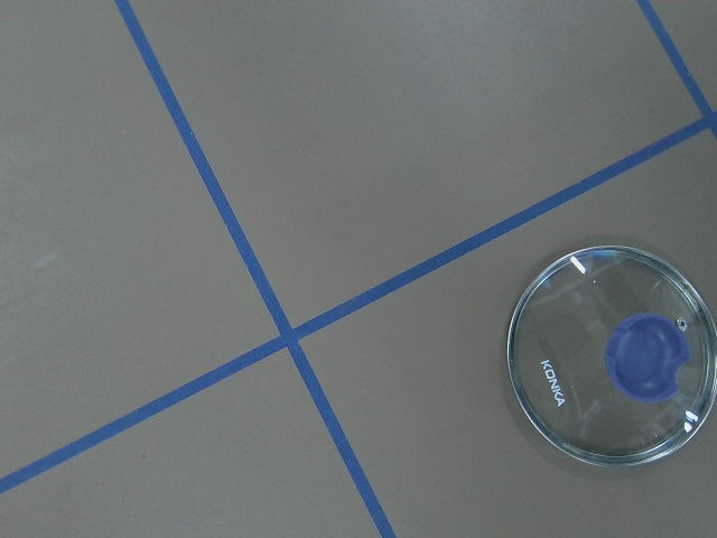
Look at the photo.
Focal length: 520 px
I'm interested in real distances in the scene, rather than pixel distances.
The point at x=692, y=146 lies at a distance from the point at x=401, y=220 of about 257 millimeters.
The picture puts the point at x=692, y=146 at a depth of 439 millimeters.
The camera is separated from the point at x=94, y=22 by 429 millimeters.
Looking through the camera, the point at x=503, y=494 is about 407 millimeters away.
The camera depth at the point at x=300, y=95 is 430 millimeters.
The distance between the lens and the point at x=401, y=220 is 424 millimeters.
